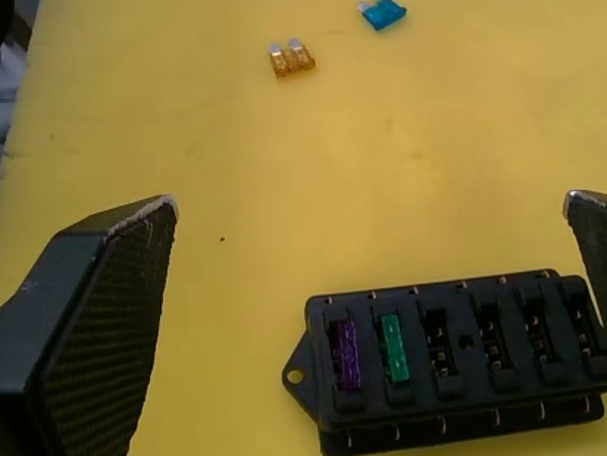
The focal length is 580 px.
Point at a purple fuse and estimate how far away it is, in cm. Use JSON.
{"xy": [344, 330], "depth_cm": 17.8}
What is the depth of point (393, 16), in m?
0.278
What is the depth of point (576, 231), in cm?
10.2
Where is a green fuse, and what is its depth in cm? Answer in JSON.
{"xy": [390, 322], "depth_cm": 17.5}
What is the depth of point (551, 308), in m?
0.181
